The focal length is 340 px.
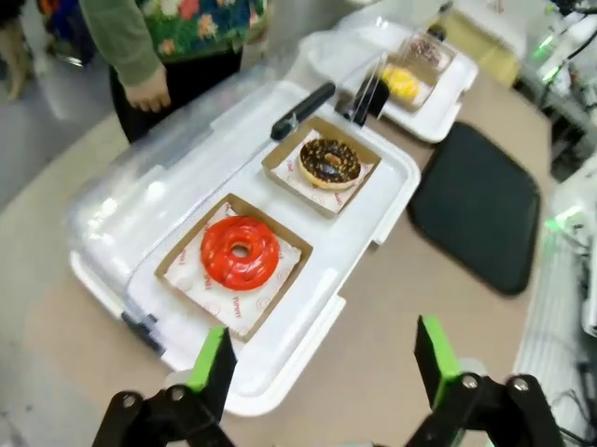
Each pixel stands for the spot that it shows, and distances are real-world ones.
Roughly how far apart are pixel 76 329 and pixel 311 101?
0.369 metres

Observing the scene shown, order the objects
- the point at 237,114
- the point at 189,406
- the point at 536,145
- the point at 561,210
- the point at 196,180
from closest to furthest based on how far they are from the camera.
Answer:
the point at 189,406, the point at 196,180, the point at 237,114, the point at 536,145, the point at 561,210

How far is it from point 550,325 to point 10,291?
189.2 cm

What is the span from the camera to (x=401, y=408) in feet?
1.221

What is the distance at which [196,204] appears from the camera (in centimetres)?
43.7

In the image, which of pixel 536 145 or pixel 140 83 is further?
pixel 536 145

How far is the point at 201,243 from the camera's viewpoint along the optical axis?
1.263 ft

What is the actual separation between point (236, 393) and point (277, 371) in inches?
2.12

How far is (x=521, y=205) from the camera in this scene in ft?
1.927

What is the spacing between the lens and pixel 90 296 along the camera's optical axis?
1.178ft

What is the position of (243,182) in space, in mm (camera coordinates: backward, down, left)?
(-474, -65, 77)

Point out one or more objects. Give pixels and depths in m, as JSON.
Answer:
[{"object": "paper", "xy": [229, 302], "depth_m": 0.386}]

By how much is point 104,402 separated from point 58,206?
132.7 centimetres

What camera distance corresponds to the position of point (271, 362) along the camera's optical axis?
366 mm

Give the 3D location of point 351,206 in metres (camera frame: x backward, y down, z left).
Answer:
(-0.491, -0.033, -0.078)

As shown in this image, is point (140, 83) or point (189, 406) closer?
point (189, 406)

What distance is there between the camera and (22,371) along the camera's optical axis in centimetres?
88.4

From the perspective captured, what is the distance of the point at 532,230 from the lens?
563mm
